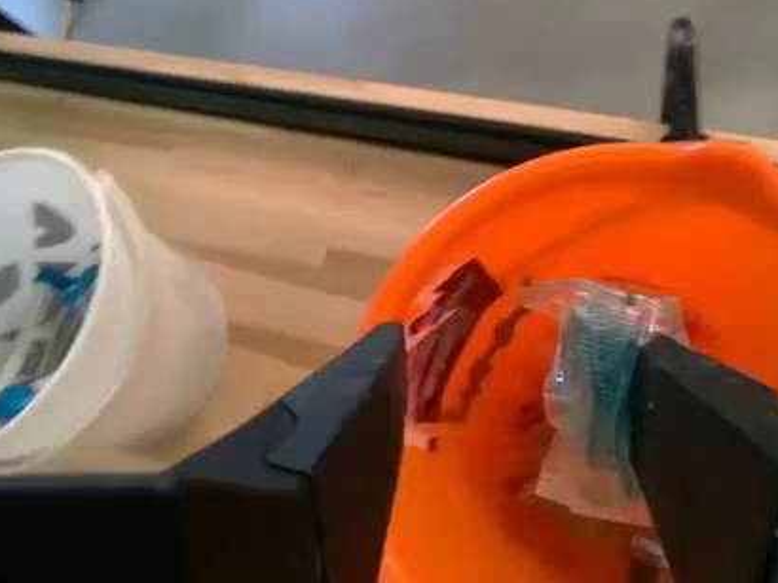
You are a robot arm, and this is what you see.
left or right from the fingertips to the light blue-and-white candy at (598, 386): right
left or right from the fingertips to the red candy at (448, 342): left
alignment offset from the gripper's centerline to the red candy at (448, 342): left: 0.014 m / down: 0.062 m
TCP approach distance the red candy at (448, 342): 0.109 m
